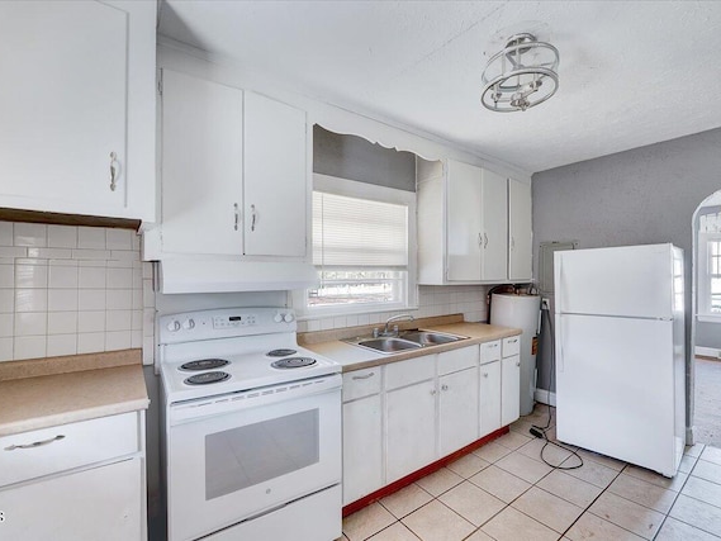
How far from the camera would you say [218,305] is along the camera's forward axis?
6.73 ft

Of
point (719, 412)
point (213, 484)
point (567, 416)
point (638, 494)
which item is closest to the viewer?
point (213, 484)

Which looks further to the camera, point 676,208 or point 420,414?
point 676,208

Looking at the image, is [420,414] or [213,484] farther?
[420,414]

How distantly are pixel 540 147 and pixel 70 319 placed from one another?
344cm

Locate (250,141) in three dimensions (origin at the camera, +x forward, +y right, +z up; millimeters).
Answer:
(1861, -577, 678)

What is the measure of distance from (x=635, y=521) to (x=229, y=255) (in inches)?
105

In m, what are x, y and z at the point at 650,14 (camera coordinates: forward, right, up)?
(1.45, 1.21, 1.07)

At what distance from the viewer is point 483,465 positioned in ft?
8.33

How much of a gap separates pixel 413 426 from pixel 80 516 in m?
1.67

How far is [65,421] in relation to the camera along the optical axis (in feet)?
3.95

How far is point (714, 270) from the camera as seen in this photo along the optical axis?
5.45 meters

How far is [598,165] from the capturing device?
3.23 m

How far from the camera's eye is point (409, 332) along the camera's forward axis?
2930 millimetres

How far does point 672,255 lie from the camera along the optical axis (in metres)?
2.29

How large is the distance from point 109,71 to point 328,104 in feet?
3.82

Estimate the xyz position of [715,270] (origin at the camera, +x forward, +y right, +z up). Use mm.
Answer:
(5437, 5595, 0)

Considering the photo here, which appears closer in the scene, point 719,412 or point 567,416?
point 567,416

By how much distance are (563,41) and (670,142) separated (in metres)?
1.96

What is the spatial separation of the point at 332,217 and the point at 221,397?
1.50 metres

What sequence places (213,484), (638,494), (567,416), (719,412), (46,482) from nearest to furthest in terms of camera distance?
1. (46,482)
2. (213,484)
3. (638,494)
4. (567,416)
5. (719,412)

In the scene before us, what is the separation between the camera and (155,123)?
1450 millimetres

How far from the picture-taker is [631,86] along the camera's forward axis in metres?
2.00
